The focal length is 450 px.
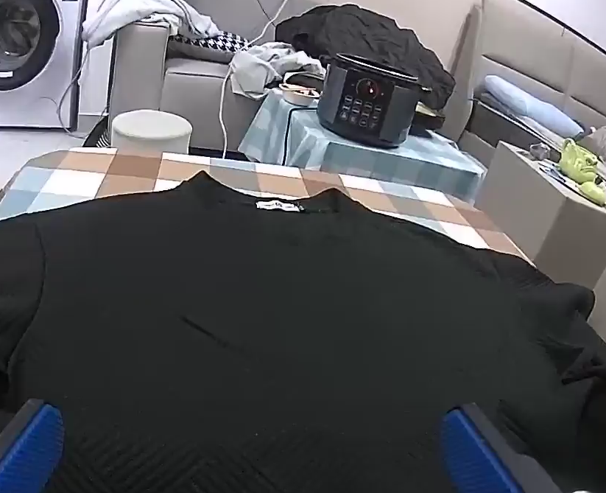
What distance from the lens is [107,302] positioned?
34.4 centimetres

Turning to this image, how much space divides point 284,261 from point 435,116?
1.406 m

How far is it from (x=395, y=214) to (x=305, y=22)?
164.4 centimetres

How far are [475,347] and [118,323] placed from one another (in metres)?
0.331

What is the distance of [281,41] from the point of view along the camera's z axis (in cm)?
189.2

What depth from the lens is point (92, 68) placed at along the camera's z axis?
1.667m

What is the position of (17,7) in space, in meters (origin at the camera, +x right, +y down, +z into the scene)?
(-1.178, -1.062, 1.468)

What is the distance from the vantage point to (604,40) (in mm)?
3033

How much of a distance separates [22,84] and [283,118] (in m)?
1.187

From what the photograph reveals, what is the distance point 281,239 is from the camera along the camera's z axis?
1.628ft

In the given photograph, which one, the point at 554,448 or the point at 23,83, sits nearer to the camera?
the point at 554,448

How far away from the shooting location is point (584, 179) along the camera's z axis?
1009 mm

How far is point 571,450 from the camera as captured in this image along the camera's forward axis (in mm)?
336

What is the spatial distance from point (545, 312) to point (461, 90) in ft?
9.024

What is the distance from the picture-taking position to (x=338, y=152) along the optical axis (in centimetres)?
121.7

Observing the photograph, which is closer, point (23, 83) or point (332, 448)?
point (332, 448)

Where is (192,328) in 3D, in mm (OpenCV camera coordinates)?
(-86, 64, 345)

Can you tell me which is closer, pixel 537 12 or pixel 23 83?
pixel 23 83

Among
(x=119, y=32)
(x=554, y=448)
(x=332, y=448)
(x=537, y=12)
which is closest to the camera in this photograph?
(x=332, y=448)

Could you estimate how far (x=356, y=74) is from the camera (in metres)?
1.152

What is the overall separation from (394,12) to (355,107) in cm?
186.1

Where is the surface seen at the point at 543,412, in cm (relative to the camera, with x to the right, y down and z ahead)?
(23.3, 15.0, 36.7)

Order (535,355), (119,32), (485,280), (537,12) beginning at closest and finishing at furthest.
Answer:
(535,355) < (485,280) < (119,32) < (537,12)
